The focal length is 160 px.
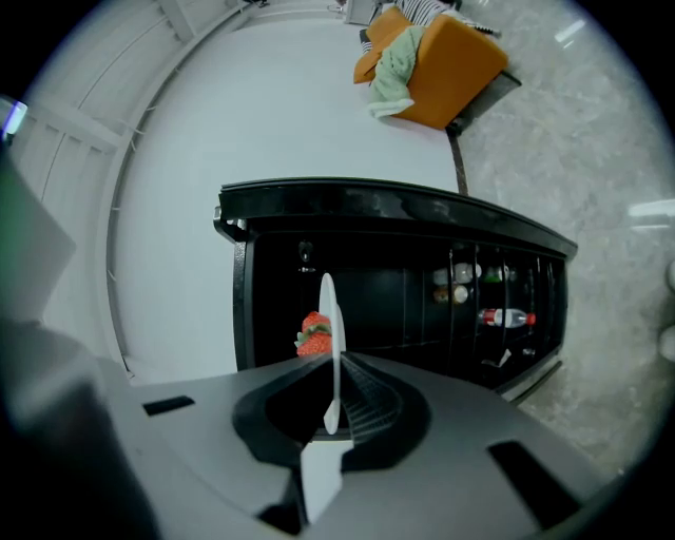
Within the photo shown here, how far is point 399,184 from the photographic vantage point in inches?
6.91

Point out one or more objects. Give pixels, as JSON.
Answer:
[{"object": "round white plate", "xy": [329, 315]}]

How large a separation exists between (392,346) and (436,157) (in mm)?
1085

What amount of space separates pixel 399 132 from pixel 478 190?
60.4cm

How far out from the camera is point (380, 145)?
738mm

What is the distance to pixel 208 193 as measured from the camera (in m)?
0.666

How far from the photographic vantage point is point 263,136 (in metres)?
0.677

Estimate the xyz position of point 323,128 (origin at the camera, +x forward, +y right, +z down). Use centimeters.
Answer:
(70.5, -8.4, -78.9)

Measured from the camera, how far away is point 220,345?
70.4 cm

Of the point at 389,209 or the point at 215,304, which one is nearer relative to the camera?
the point at 389,209

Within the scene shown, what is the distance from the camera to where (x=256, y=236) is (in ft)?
0.706

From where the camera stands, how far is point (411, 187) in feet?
0.576

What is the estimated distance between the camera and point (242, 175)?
0.679m

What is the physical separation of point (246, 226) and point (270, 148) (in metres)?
0.789

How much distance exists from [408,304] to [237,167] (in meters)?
1.028

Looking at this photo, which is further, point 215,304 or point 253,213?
point 215,304

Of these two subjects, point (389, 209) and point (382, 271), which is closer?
point (389, 209)

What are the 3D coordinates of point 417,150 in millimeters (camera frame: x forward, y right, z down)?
(761, 470, -720)
